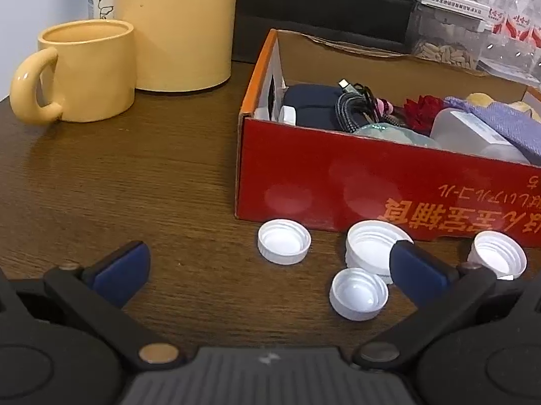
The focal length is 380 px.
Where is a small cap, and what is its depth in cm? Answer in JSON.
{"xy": [285, 241], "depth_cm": 20.8}
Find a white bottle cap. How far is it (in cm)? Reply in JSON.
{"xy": [358, 295], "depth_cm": 17.6}
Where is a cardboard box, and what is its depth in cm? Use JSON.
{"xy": [324, 179], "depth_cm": 20.5}
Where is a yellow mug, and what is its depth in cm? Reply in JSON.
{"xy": [83, 63], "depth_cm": 28.4}
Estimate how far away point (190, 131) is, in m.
0.322
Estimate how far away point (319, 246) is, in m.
0.216
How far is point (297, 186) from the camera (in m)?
0.209
